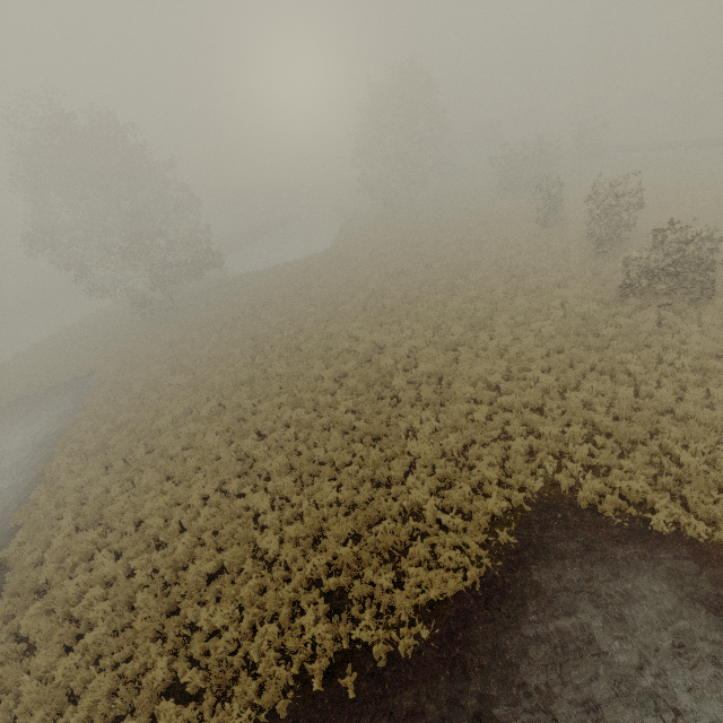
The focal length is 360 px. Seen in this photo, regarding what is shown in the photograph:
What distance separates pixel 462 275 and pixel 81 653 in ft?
76.7

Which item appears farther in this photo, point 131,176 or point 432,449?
point 131,176

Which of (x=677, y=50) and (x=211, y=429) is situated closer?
(x=211, y=429)

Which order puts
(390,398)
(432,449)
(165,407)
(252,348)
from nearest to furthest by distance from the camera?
(432,449), (390,398), (165,407), (252,348)

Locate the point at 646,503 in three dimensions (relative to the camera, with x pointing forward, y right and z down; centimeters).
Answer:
(858, 677, 336)

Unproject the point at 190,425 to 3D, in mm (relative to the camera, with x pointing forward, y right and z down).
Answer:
(16562, -7841, 2924)

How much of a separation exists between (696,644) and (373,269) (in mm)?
26310

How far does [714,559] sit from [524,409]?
563cm

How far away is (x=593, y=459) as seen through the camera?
9625mm

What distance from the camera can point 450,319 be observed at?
730 inches

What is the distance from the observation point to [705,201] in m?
20.9

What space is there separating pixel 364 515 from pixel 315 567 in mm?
1761

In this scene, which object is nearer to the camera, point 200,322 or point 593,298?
point 593,298

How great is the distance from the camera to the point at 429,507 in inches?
380

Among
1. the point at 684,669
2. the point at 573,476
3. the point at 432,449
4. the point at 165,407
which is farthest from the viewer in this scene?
the point at 165,407

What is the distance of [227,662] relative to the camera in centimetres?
833

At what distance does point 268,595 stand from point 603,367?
12490 millimetres

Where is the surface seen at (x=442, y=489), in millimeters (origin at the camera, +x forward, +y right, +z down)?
(10516, 2350, 3730)

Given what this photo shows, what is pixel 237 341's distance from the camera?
24.3 metres

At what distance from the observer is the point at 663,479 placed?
8648 mm
